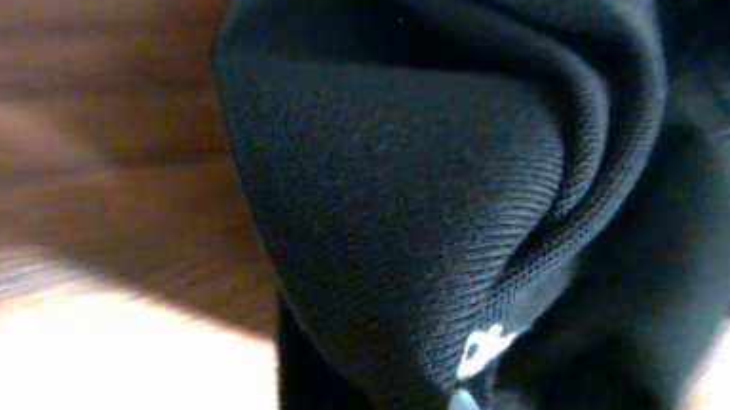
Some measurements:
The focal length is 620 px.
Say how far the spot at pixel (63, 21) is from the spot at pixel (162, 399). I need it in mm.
I'd say 78 millimetres.
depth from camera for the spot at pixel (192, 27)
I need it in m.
The depth is 0.133 metres.
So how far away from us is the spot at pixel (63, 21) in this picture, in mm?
117 millimetres, roughly.
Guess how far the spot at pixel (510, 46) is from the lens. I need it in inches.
5.7 inches.
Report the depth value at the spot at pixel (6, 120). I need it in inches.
4.4 inches from the camera.
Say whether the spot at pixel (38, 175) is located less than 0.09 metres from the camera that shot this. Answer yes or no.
no
